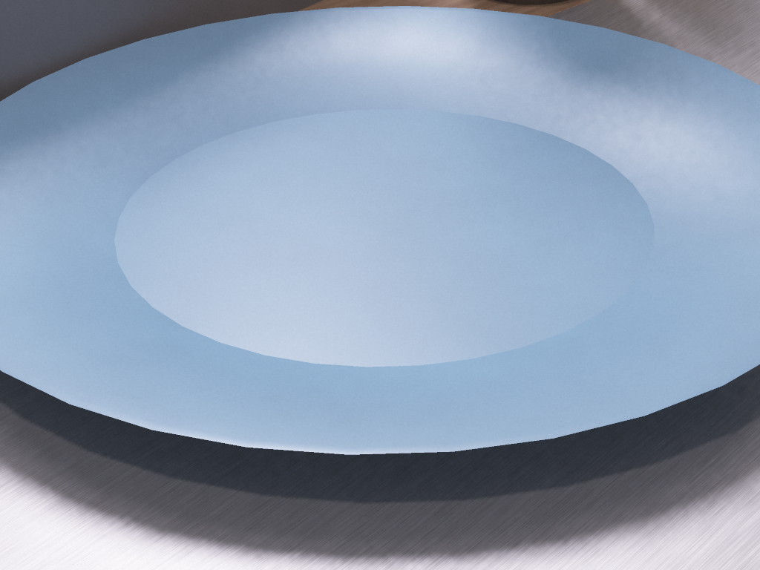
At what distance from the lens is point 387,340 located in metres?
0.491

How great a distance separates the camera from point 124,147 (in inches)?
22.96

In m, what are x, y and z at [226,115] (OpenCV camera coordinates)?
(-0.049, -0.054, 0.606)

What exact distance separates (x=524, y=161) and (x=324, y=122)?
0.224 ft

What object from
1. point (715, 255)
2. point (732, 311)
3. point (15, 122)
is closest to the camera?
point (732, 311)

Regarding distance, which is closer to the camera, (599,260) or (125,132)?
(599,260)

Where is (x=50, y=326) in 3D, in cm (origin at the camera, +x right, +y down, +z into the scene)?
(-8.4, 1.0, 48.4)

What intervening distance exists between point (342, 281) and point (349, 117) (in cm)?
10.5

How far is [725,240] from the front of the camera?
522 millimetres

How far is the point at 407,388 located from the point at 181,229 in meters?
0.113

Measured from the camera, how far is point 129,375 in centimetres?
46.2

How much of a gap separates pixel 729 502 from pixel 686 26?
285 millimetres

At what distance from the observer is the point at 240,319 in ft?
1.646

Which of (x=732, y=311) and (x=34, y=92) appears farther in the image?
(x=34, y=92)

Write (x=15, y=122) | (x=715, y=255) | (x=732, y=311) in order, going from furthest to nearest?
(x=15, y=122) > (x=715, y=255) > (x=732, y=311)

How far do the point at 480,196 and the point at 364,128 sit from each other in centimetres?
5.9

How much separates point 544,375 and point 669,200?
0.109 meters

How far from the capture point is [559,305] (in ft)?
1.658

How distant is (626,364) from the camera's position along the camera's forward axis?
18.27 inches

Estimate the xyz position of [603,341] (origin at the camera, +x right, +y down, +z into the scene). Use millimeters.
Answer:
(56, 14, 481)

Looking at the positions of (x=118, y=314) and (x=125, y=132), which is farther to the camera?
(x=125, y=132)

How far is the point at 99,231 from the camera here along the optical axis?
0.542 meters

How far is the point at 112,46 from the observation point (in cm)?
63.2
